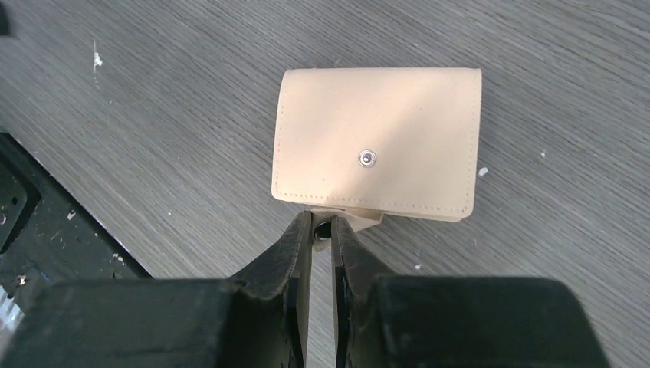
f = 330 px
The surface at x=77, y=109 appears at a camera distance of 10in.
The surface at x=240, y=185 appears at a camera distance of 8in.
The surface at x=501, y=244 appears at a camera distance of 7in.
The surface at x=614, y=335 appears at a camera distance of 6in.
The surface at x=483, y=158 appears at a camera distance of 7in.
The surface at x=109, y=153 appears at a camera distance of 10in.
